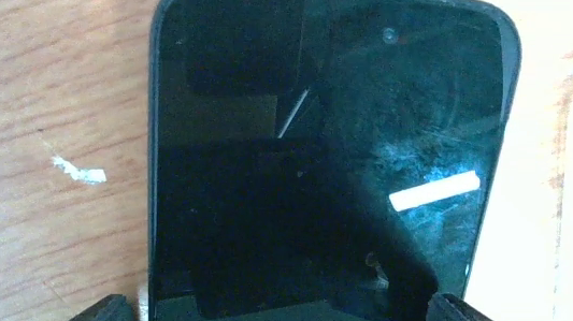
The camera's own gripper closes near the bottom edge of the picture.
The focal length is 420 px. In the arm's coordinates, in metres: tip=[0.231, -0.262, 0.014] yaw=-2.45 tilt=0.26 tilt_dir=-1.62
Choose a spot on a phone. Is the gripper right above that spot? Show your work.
Phone: pixel (310, 177)
Spot straight below the gripper: (279, 320)
Error right in the image ≈ 0.006 m
Error up in the image ≈ 0.034 m
Image right, in the arm's axes = (cos(yaw), sin(yaw)) = (cos(-2.45), sin(-2.45)) = (-0.770, -0.638)
Image up, in the arm's axes = (-sin(yaw), cos(yaw)) = (0.638, -0.770)
Move = error right × image right + error up × image up = 0.006 × (-0.770, -0.638) + 0.034 × (0.638, -0.770) = (0.017, -0.030) m
Goal = tip + move = (0.231, -0.262) + (0.017, -0.030) = (0.248, -0.292) m
Distance to move = √(0.017² + (-0.030)²) = 0.034 m
Lined up (within 0.02 m)? 0.034 ≥ 0.02, so no
